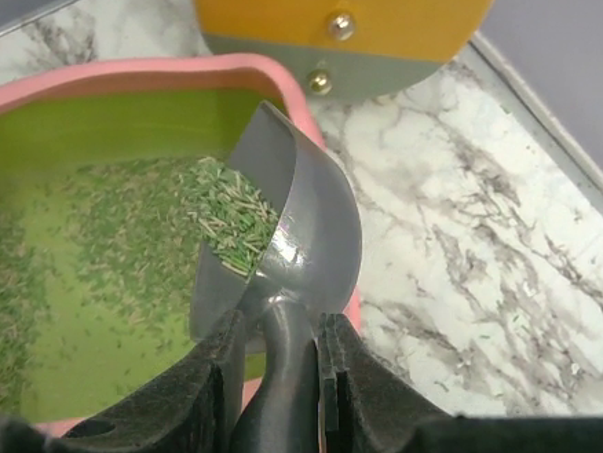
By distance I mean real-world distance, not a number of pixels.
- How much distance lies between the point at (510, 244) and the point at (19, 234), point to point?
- Approximately 18.0 in
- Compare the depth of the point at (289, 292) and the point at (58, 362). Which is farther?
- The point at (58, 362)
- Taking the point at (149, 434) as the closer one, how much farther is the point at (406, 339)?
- Approximately 16.7 in
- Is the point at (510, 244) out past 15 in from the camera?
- Yes
